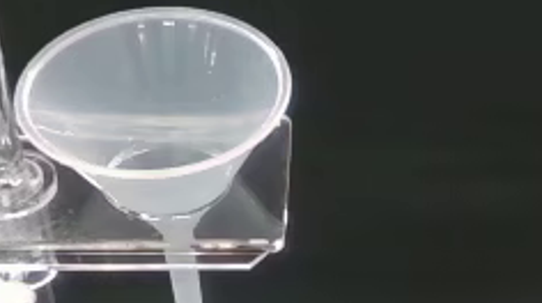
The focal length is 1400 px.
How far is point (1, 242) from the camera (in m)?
0.469
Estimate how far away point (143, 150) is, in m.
0.499
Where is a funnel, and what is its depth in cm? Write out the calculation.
Position in the image: (157, 102)
Endpoints: (105, 196), (276, 50)
Size in pixels = √((276 - 105)² + (196 - 50)²) = 225 px
Real size ≈ 7.7 cm
Depth = focal length · real size / size in pixels = 1400 · 7.7 / 225 = 47.9 cm
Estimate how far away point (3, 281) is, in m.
0.487
